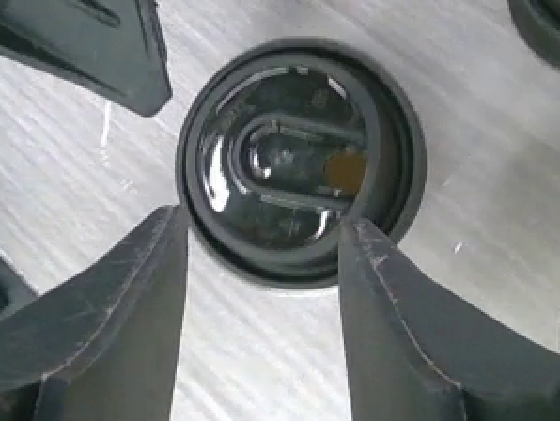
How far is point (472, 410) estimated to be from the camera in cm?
5.5

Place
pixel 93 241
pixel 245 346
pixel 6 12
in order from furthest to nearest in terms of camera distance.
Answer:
1. pixel 93 241
2. pixel 245 346
3. pixel 6 12

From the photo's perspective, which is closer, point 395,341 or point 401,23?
point 395,341

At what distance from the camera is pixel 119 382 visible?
89 millimetres

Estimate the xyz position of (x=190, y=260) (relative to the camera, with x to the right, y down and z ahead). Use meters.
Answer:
(-0.047, 0.026, 0.393)

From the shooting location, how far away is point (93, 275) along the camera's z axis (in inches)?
4.26

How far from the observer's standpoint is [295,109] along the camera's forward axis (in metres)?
0.250

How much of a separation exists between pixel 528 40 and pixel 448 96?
45 mm

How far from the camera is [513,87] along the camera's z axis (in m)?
0.345

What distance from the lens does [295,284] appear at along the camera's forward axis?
259 mm

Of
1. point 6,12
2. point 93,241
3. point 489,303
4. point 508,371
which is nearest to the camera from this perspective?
point 508,371

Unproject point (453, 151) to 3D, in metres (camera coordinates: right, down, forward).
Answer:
(0.083, -0.029, 0.353)

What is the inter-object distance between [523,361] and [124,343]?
1.81 inches

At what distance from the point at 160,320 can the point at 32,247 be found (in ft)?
1.072

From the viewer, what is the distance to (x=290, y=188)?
0.811 feet

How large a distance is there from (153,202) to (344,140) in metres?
0.181

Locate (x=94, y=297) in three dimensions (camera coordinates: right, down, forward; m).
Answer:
(-0.024, 0.011, 0.098)

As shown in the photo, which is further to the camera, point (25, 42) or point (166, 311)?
point (25, 42)

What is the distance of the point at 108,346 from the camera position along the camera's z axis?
0.273ft

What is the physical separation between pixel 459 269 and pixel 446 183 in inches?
1.62

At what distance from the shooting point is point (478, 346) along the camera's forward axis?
8.4 centimetres

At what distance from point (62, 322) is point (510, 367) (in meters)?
0.052

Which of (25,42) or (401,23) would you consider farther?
(401,23)
